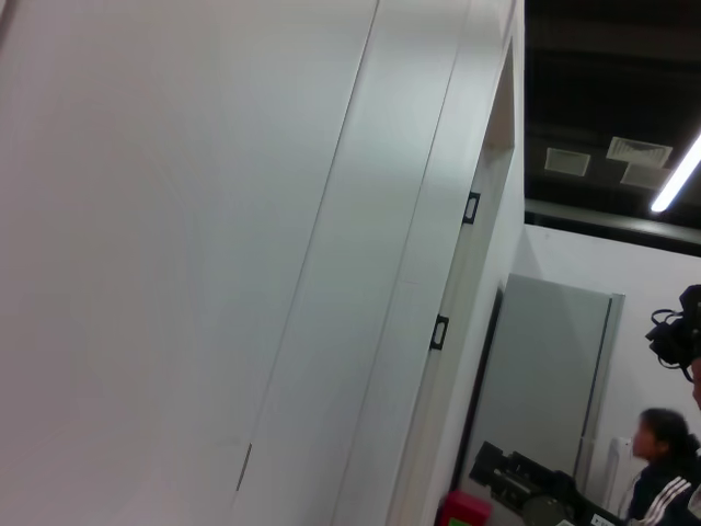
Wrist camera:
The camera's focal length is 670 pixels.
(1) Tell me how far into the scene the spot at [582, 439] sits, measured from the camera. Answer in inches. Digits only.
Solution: 82.9
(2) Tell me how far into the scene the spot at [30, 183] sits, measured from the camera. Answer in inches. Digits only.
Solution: 11.1
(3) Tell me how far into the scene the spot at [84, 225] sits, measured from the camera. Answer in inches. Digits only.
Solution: 12.4
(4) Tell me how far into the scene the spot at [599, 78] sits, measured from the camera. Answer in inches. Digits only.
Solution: 103.1
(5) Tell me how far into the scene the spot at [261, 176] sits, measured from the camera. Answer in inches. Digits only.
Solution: 17.5
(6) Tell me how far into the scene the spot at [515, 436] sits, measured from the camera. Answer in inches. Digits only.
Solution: 83.3
